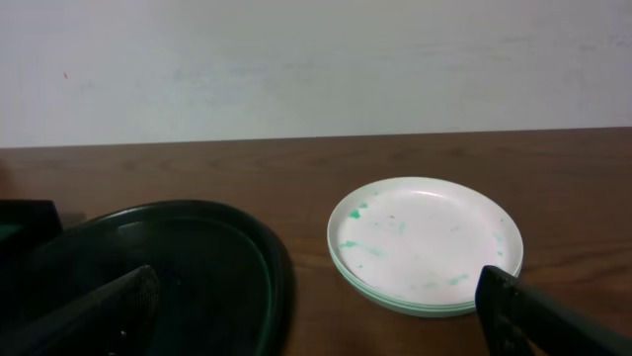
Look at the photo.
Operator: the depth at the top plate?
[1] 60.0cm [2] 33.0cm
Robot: 2
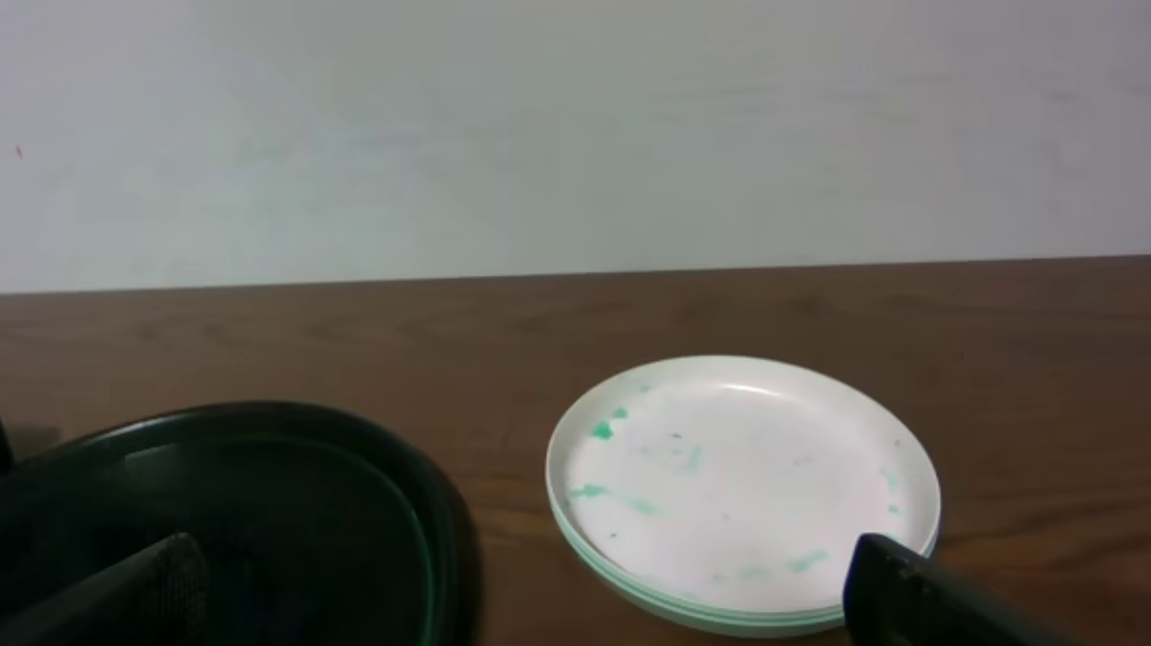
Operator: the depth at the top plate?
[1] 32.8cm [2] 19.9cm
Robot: 1
